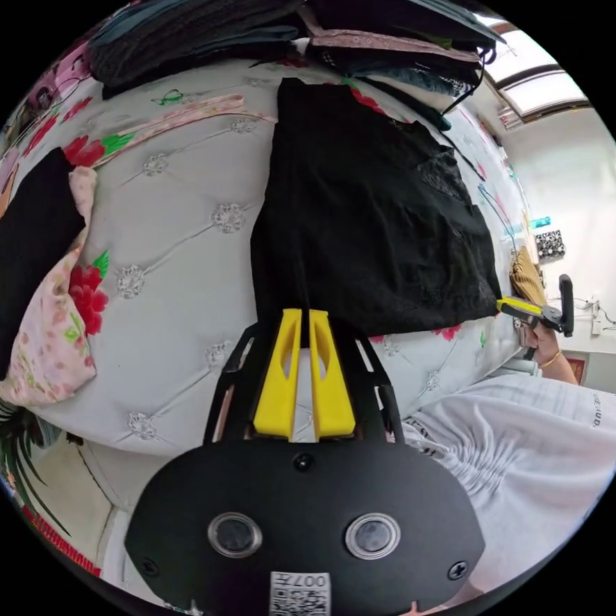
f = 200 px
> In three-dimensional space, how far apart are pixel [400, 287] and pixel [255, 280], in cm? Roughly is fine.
17
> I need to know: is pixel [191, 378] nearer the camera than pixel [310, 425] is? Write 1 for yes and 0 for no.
1
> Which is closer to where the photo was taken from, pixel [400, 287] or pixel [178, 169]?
pixel [178, 169]
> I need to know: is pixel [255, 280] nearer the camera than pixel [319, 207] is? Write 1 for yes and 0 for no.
1
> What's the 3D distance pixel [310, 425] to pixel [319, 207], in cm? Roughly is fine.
23
